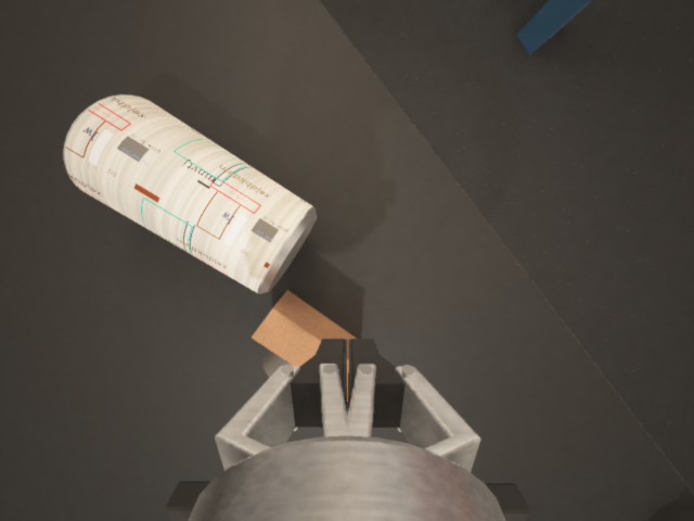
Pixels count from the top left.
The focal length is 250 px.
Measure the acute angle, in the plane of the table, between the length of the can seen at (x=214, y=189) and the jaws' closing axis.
32°
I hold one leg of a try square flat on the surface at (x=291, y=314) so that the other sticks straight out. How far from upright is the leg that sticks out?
89°
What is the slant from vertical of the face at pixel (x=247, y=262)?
64°
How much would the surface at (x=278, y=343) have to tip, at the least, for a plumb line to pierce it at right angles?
0°
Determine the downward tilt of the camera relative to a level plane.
83°
